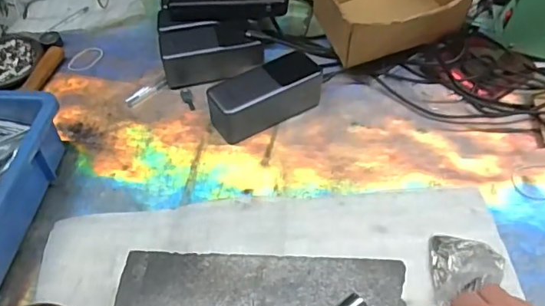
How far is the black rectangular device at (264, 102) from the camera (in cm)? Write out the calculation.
Endpoints: (210, 121), (321, 70)
Real size ≈ 14.3 cm
Size in the image = √((321 − 210)² + (121 − 70)²) = 122 px
Focal length ≈ 480 px
Depth = focal length × real size / size in the image = 480 × 14.3 / 122 = 56.3 cm
